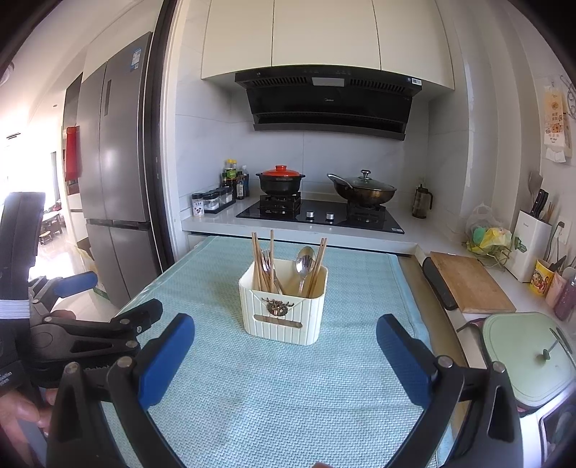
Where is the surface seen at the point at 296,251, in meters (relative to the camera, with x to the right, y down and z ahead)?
(0.043, 0.008, 0.789)

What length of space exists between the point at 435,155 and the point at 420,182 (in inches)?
8.39

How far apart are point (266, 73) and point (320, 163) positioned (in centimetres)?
62.8

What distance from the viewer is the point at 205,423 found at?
249 mm

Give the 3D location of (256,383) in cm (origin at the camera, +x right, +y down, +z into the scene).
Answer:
(-4.7, 23.3, 33.0)

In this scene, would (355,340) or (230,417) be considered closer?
(230,417)

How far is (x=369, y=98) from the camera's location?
2.849 ft

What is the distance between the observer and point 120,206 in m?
0.938

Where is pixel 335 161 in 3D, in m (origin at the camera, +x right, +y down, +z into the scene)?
(0.303, -0.519, 1.220)

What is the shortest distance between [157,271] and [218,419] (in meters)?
0.979

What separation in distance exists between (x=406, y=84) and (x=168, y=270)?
47.92 inches

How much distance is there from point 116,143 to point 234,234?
0.823 metres

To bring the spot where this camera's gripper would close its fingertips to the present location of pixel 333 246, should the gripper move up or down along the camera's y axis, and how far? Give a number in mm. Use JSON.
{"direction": "up", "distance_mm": 47}

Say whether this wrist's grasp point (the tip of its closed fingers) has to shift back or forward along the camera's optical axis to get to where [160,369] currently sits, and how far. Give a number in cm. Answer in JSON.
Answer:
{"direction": "back", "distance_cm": 5.5}

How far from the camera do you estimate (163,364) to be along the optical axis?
7.8cm

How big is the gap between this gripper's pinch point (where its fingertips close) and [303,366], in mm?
298

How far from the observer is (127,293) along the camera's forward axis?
1241 mm

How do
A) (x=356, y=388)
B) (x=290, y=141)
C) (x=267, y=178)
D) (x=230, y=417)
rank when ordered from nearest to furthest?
1. (x=230, y=417)
2. (x=356, y=388)
3. (x=267, y=178)
4. (x=290, y=141)

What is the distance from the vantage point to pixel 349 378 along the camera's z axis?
1.109 feet

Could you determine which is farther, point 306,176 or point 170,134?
point 306,176

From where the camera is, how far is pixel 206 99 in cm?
91.8

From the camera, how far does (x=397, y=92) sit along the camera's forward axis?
0.776 meters

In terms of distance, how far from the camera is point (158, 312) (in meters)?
0.144

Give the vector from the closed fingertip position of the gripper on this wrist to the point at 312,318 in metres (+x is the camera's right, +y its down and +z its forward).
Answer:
(0.049, 0.087, 0.251)

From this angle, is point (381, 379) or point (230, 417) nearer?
point (230, 417)

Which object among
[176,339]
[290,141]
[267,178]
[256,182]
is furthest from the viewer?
[256,182]

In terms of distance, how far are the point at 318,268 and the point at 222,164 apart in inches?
41.89
